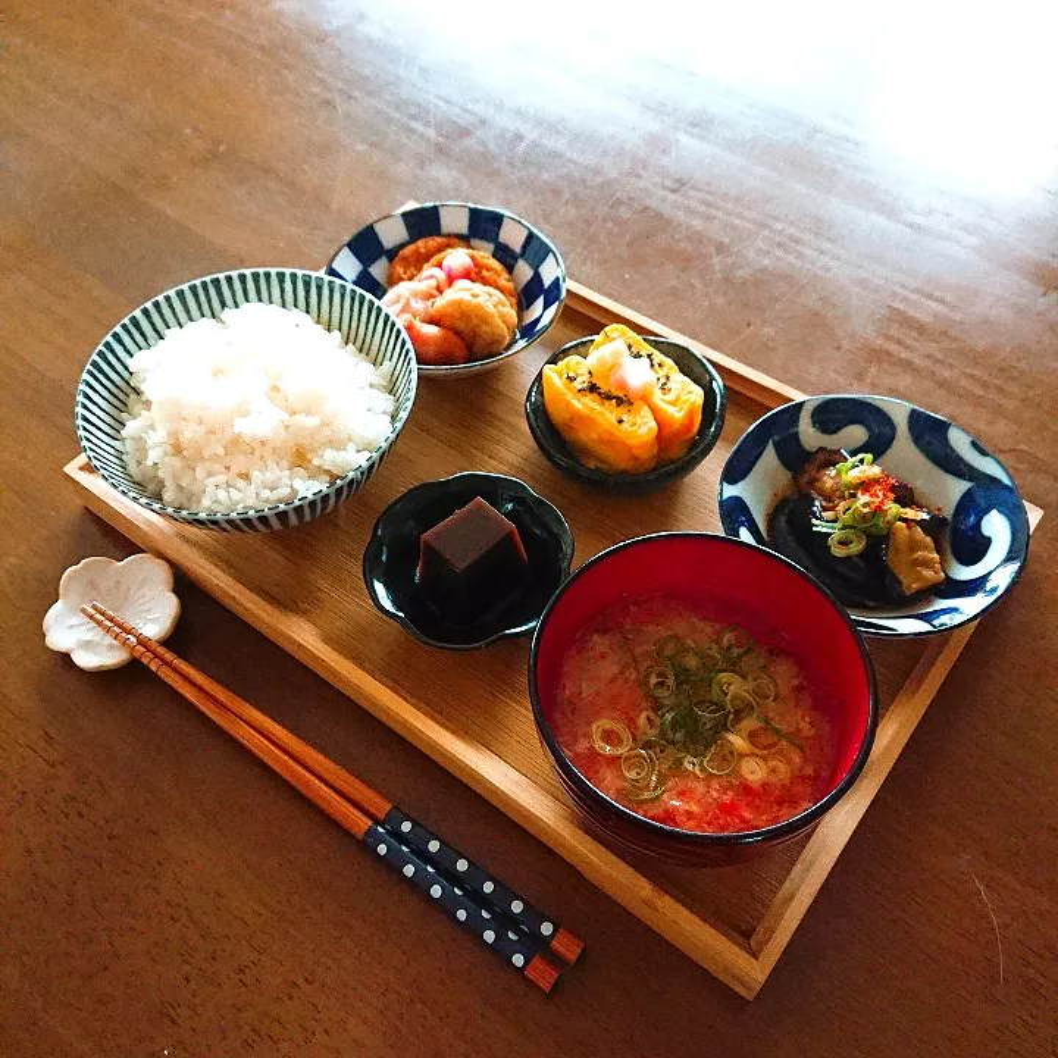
What's the end-to-end length of the wooden chopstick at x=376, y=804? Tell me briefly.

0.20 m or so.

is the red lacquer soup bowl at x=741, y=604 thinner than 0.049 m across
Return a boolean.

False

In this picture, how far from the camera is the pair of chopsticks? Tell me briefly.

About 0.50 m from the camera.

teleop here, will the bowl of white rice at x=247, y=398 fit between the pads at 0.1 m open? Return a boolean.

False

Next: overall length of the pair of chopsticks. Tell me briefly.

Around 0.20 m long.

